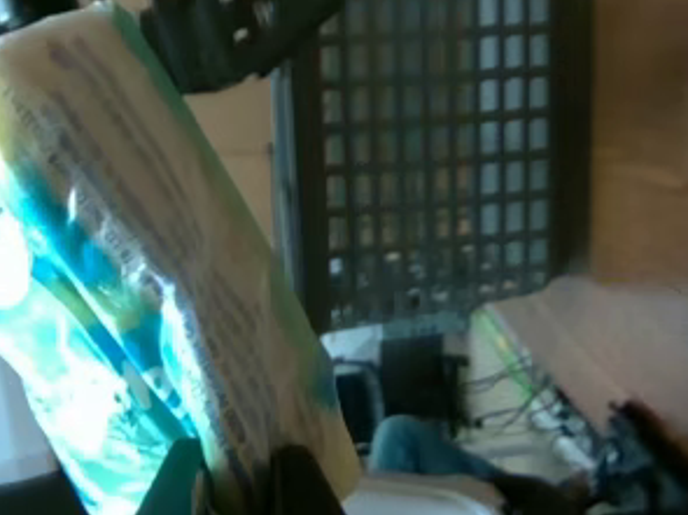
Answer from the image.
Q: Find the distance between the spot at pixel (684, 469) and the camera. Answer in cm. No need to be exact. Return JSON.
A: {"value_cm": 57}
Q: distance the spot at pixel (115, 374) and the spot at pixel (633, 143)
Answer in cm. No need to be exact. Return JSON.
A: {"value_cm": 60}
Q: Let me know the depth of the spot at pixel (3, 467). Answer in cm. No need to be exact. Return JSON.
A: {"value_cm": 42}
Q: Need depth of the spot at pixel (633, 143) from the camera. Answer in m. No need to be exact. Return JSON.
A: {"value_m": 0.62}
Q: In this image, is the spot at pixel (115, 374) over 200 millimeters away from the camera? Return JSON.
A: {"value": false}
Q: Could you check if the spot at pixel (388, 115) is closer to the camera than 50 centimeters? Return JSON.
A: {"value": false}
